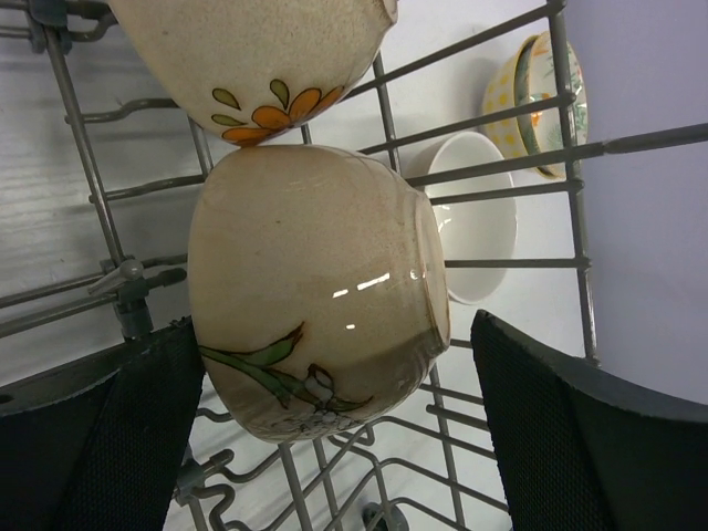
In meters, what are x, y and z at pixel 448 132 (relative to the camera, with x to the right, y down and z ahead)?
(0.036, -0.056, 0.177)

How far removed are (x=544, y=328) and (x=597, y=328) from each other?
0.18 metres

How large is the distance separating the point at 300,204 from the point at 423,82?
0.855 ft

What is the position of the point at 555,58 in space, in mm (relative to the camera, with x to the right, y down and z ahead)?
(65, -70, 143)

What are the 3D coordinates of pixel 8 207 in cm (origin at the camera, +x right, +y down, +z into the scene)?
(-13.5, -2.4, 16.3)

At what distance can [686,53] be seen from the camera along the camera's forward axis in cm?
47.8

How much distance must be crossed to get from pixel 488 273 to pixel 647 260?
0.37 meters

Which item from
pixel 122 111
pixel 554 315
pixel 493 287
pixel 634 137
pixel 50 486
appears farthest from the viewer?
pixel 554 315

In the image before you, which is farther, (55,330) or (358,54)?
(55,330)

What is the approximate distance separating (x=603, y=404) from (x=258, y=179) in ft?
0.33

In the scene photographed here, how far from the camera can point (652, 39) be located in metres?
0.49

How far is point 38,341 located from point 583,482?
0.19 meters

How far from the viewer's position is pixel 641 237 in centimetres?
55.8

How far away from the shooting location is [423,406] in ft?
1.15

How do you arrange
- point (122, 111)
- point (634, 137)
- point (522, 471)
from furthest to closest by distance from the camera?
1. point (122, 111)
2. point (634, 137)
3. point (522, 471)

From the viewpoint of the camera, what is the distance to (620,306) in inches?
23.60

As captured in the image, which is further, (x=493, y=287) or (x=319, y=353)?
(x=493, y=287)

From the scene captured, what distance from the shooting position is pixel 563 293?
1.773 feet

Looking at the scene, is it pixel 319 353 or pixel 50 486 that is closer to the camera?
pixel 50 486

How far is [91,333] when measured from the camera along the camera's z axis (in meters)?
0.18

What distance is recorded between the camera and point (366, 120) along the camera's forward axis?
0.30 metres

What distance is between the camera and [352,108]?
28.8cm

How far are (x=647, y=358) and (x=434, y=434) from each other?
1.661ft
